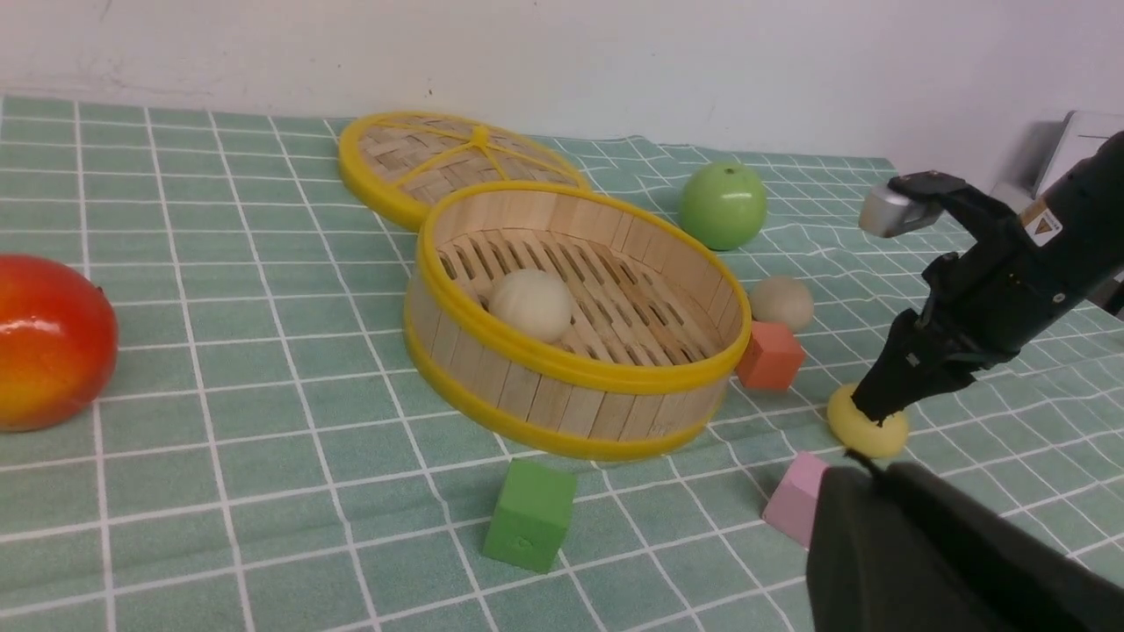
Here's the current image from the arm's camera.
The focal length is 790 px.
Q1. What is the direct line distance between the basket at (607, 396) and the pink cube at (790, 510)?
A1. The 3D distance between the basket at (607, 396) and the pink cube at (790, 510) comes to 120mm.

Q2. Say the depth of the pink cube at (790, 510).
A2. The pink cube at (790, 510) is at a depth of 438mm.

Q3. is the basket at (607, 396) over 100mm wide
(yes/no)
A3. yes

